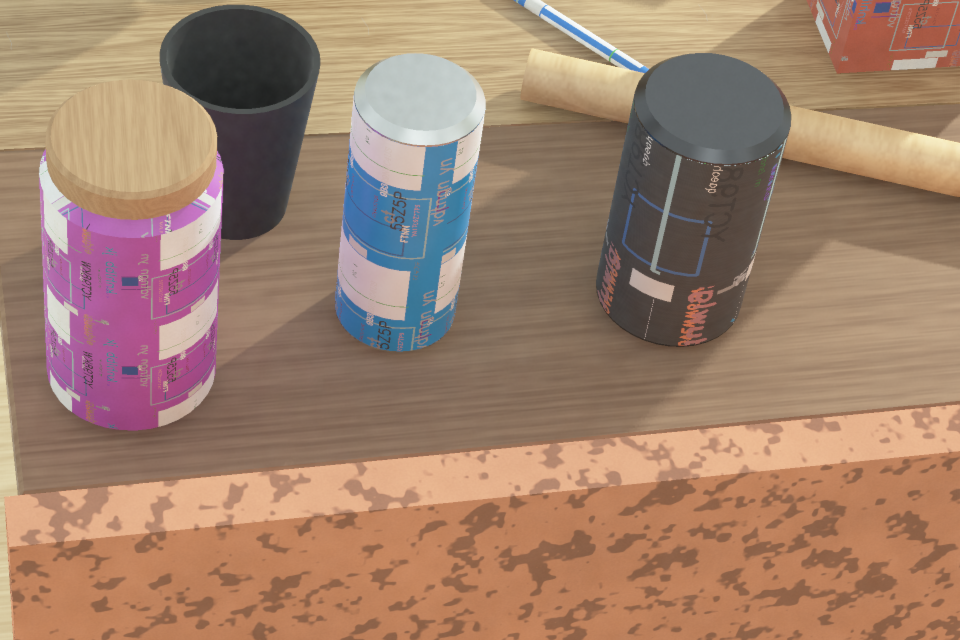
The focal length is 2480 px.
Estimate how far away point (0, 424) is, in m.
2.151
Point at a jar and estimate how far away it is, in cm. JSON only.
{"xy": [131, 253], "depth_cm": 94.8}
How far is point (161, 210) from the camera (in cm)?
93.9
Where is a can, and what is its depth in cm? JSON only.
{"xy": [407, 200], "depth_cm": 100.4}
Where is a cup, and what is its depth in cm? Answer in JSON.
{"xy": [247, 76], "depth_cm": 110.8}
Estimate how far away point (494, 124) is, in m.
1.179
